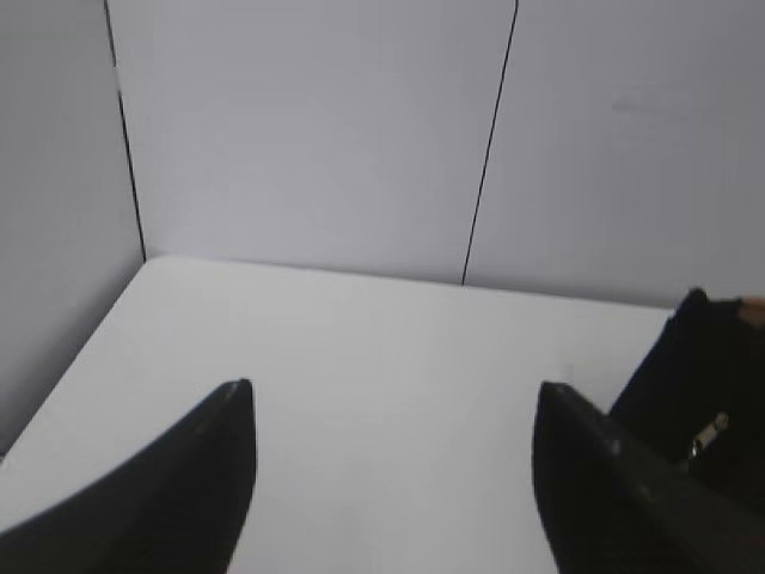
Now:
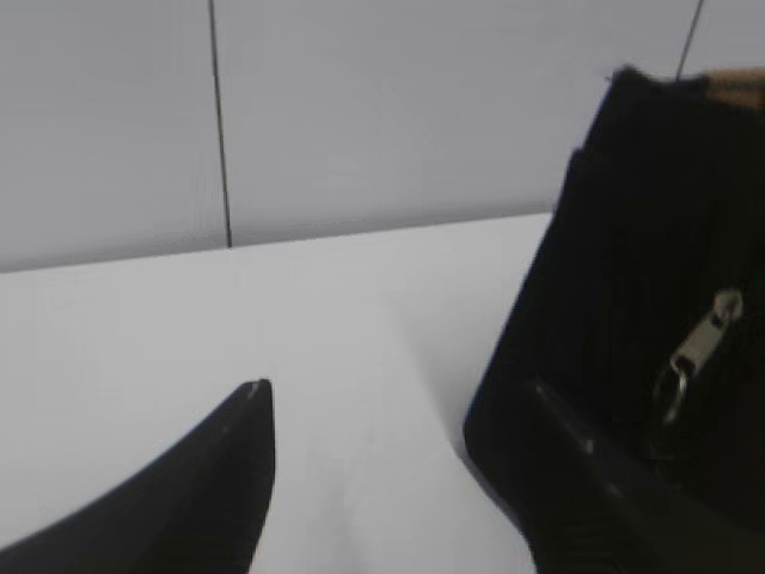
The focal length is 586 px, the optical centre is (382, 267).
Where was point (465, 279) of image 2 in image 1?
[600, 335]
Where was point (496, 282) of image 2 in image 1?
[621, 343]
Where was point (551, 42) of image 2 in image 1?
[708, 188]
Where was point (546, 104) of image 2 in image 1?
[696, 227]
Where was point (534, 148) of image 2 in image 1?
[681, 254]
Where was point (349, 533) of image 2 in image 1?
[499, 451]
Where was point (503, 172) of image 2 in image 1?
[652, 265]
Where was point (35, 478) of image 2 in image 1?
[358, 381]
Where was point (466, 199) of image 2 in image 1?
[620, 277]
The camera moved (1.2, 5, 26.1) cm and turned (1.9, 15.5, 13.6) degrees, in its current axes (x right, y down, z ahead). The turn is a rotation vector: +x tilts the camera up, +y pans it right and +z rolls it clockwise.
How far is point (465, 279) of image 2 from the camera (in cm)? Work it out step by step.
Same point in image 1: (600, 335)
Lens distortion: small
Corrected for the turn = (600, 335) rotated by (-1.9, -15.5, -13.6) degrees = (445, 318)
Parallax in y = 318 - 279 = 39 px
Pixels from centre = 318 - 267 = 51 px
Depth = (focal length × move down - pixels from centre × move ahead) / parallax = (586 × 5 - 51 × 26.1) / 39 = (2930 - 1331.1) / 39 = 1598.9 / 39 = 41.0 cm
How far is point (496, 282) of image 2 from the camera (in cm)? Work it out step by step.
Same point in image 1: (621, 343)
Lens distortion: small
Corrected for the turn = (621, 343) rotated by (-1.9, -15.5, -13.6) degrees = (465, 320)
Parallax in y = 320 - 282 = 38 px
Pixels from centre = 320 - 267 = 53 px
Depth = (focal length × move down - pixels from centre × move ahead) / parallax = (586 × 5 - 53 × 26.1) / 38 = (2930 - 1383.3) / 38 = 1546.7 / 38 = 40.7 cm
